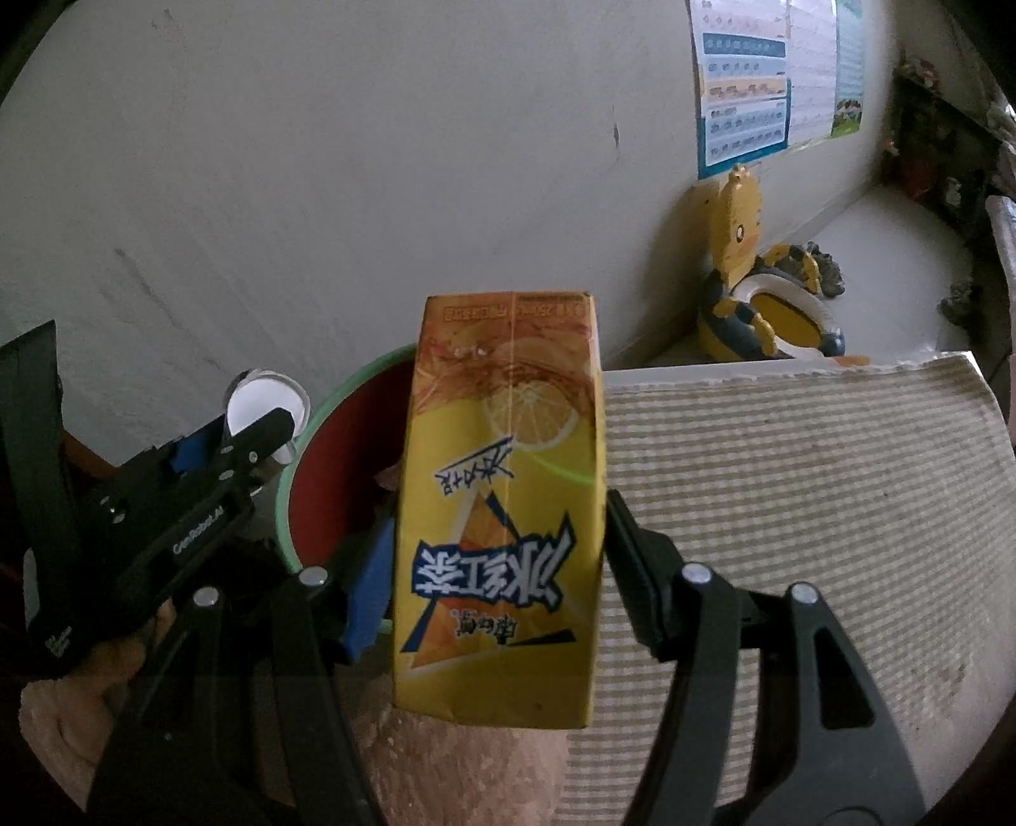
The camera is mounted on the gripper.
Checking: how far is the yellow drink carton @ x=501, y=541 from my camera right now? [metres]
0.095
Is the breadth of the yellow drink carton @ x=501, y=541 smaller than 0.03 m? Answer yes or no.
no
